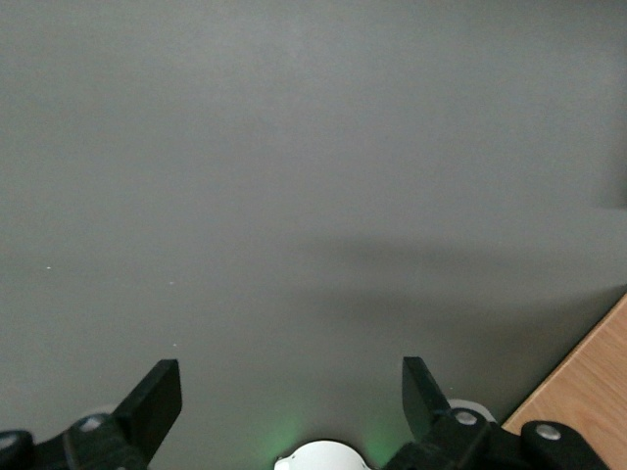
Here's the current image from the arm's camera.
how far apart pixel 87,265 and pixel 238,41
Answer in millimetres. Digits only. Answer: 411
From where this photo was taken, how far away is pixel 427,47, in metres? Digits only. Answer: 0.486
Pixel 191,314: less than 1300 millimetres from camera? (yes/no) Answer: yes
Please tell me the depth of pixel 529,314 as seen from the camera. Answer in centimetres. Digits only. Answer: 57.7
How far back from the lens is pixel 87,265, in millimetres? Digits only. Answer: 598
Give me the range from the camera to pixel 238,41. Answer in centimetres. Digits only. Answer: 49.7
